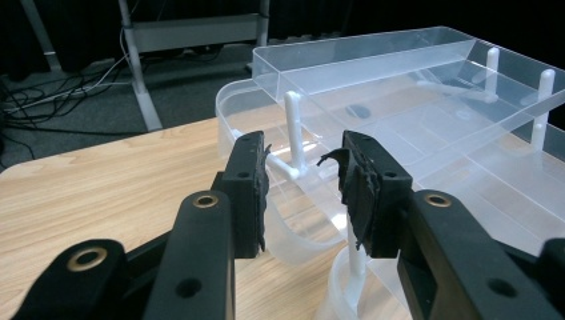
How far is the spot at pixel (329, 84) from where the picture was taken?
About 0.244 meters

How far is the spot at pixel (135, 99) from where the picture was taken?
About 1.603 meters

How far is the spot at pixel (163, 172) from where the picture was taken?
About 0.385 meters

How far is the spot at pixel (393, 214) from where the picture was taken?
About 0.084 meters

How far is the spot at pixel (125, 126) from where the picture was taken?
About 1.427 meters

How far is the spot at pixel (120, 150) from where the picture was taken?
About 0.407 meters

